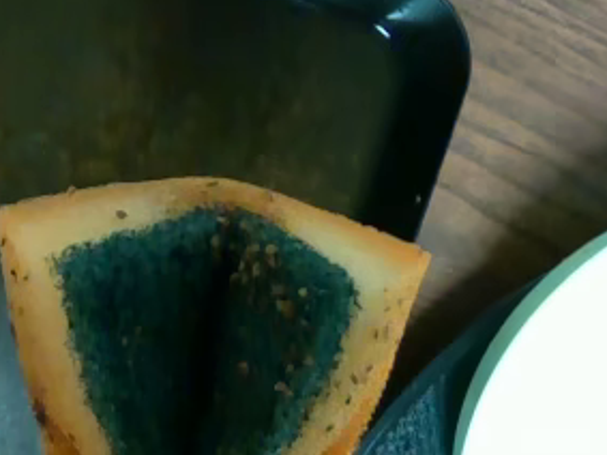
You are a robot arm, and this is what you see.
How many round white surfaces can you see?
Just one.
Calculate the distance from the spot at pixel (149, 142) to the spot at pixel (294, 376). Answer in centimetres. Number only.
17
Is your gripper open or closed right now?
Can't tell from this view.
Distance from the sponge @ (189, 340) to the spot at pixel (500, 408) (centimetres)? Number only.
22
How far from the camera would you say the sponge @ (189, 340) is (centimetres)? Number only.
8
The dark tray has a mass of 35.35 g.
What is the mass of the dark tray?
The dark tray has a mass of 35.35 g.
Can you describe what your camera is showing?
A yellowish, sponge-like object with a dark green middle and brown specks lies by a dark, round-cornered tray, with a round white item with a green rim at the right and a brown wood-grain surface behind.
